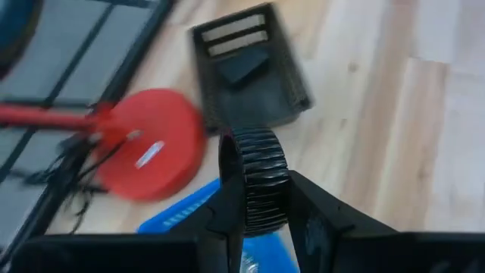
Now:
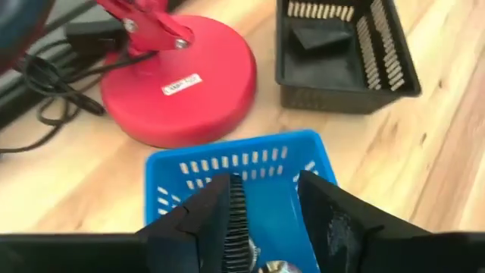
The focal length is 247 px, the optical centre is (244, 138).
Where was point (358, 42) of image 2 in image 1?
[275, 59]
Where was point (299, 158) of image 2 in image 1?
hidden
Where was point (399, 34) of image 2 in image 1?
[291, 56]
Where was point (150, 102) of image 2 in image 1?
[133, 177]
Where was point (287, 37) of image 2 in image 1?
[216, 79]
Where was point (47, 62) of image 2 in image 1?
[59, 170]
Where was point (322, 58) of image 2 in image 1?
[250, 84]
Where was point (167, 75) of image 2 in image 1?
[135, 153]
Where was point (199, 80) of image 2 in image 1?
[160, 146]
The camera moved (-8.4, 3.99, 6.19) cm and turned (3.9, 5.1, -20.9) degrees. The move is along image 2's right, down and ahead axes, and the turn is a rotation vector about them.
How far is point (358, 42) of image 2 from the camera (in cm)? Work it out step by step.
Match in image 1: (275, 59)
Lens distortion: small
Corrected for the turn = (275, 59) rotated by (-3.9, -5.1, 20.9) degrees = (275, 89)
Disparity in x = 275 - 358 = -83 px
Pixels from centre = 275 - 244 = 31 px
Depth = (focal length * move right - pixels from centre * move ahead) / disparity = (247 * (-8.4) - 31 * 6.19) / (-83) = (-2074.8 - 191.89) / (-83) = -2266.69 / (-83) = 27.3 cm
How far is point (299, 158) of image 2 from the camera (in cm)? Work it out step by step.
Match in image 1: hidden, so can't triangulate
Estimated depth ~ 17.5 cm
